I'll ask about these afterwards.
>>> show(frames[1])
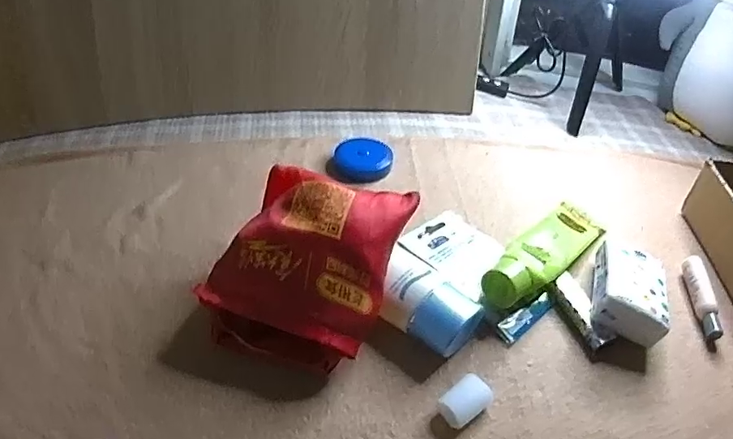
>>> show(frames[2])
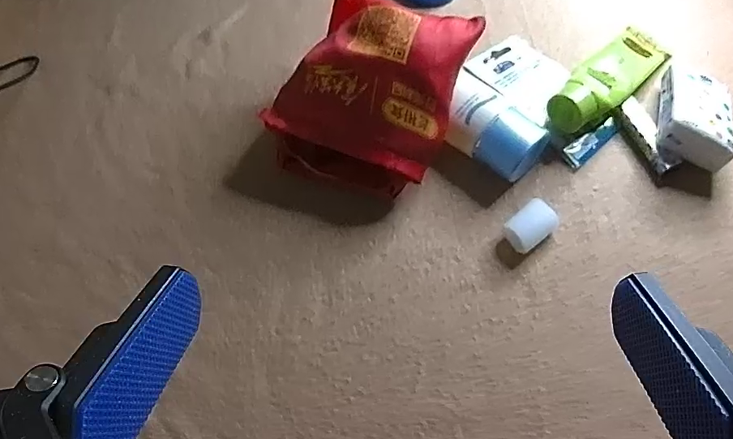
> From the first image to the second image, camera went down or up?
down
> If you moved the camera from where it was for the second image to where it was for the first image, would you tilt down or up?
up
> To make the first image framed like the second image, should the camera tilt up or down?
down
